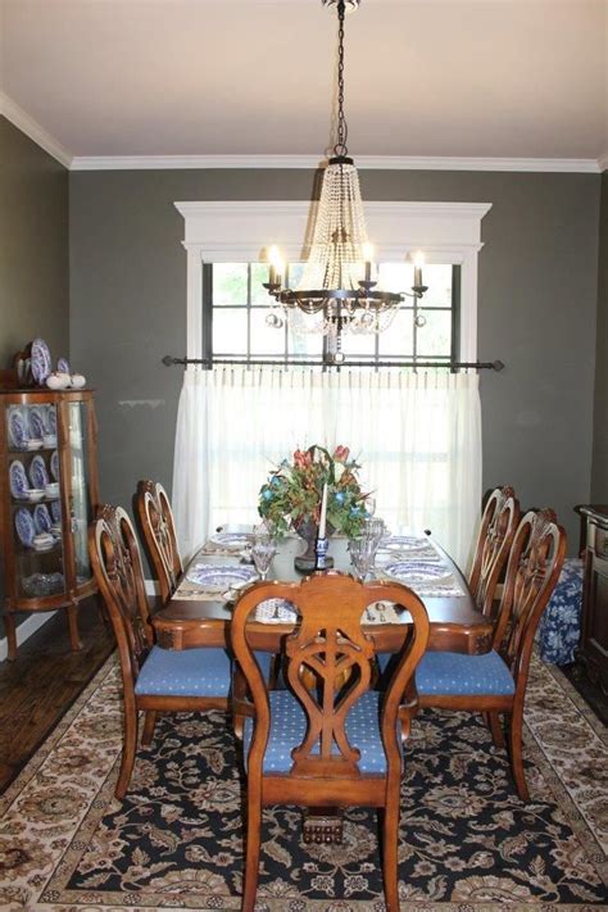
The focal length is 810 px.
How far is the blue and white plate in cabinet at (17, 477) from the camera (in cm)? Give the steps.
Edges: (16, 459), (20, 498)
Real size: about 19.6 cm
Size in the image = sqrt((20 - 16)^2 + (498 - 459)^2) = 39 px
Depth = focal length * real size / size in the image = 810 * 19.6 / 39 = 407.1 cm
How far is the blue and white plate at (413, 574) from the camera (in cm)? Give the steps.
Edges: (382, 572), (452, 572)
Real size: about 26.6 cm
Size in the image = 452 - 382 = 70 px
Depth = focal length * real size / size in the image = 810 * 26.6 / 70 = 307.8 cm
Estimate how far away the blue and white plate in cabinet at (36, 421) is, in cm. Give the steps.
Edges: (35, 404), (36, 438)
Real size: about 17.3 cm
Size in the image = sqrt((36 - 35)^2 + (438 - 404)^2) = 34 px
Depth = focal length * real size / size in the image = 810 * 17.3 / 34 = 412.1 cm
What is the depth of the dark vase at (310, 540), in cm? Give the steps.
Edges: (309, 521), (309, 574)
Real size: about 20.4 cm
Size in the image = 574 - 521 = 53 px
Depth = focal length * real size / size in the image = 810 * 20.4 / 53 = 311.8 cm
